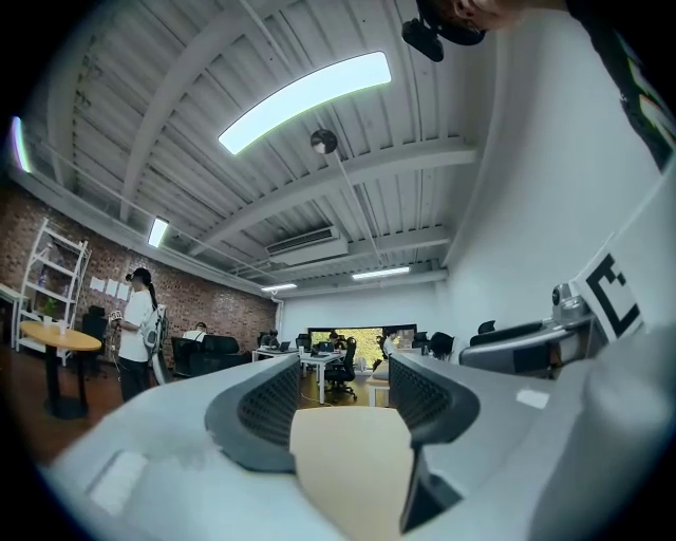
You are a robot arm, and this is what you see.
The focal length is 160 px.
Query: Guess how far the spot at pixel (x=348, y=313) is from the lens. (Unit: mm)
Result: I'd estimate 4419 mm.
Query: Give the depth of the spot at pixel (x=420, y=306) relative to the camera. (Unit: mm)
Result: About 3774 mm.
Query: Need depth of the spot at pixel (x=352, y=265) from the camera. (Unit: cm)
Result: About 397.8 cm from the camera.
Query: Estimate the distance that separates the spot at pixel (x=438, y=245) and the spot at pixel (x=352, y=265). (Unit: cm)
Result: It comes to 204.4 cm.
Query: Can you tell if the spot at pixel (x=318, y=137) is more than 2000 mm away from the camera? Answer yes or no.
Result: No
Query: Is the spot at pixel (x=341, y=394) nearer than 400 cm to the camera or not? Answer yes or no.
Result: Yes
